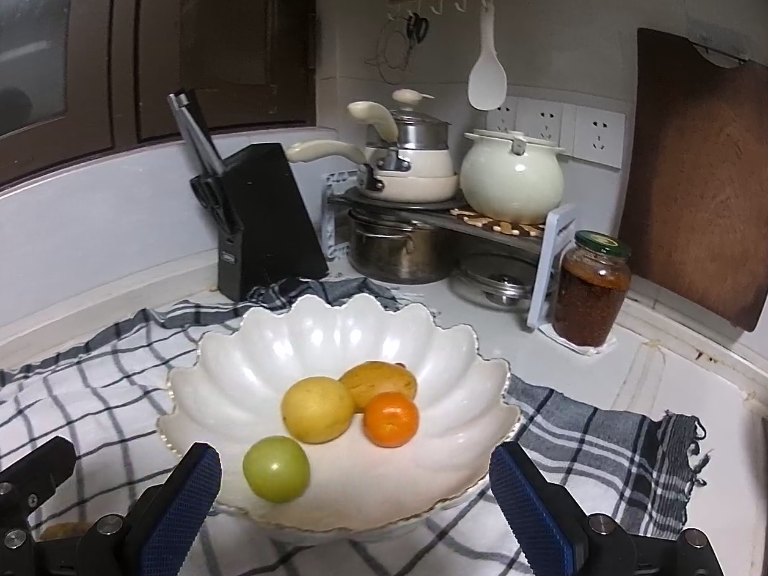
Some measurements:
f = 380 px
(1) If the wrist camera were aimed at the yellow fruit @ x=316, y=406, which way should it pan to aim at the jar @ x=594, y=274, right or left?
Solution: right
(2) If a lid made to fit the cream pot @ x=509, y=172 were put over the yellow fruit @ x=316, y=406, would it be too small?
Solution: no
